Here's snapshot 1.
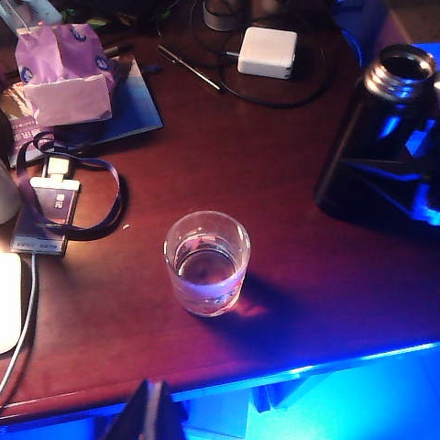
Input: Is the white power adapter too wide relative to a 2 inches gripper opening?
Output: Yes.
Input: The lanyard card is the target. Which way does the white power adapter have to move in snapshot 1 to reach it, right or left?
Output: left
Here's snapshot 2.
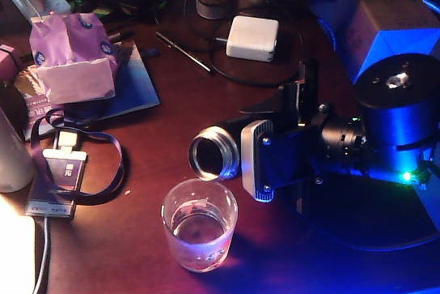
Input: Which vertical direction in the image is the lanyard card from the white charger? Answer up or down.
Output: down
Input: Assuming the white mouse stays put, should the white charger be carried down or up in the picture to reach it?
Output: down
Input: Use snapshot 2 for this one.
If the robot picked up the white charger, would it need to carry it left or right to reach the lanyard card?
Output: left
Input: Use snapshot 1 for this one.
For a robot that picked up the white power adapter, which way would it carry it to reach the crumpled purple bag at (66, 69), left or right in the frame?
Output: left
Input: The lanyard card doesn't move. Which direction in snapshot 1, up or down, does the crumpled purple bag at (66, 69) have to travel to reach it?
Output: down
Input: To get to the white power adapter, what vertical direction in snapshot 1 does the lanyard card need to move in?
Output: up
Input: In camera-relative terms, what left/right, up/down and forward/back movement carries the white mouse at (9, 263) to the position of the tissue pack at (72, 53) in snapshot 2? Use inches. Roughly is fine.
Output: right: 2, up: 11, forward: 3
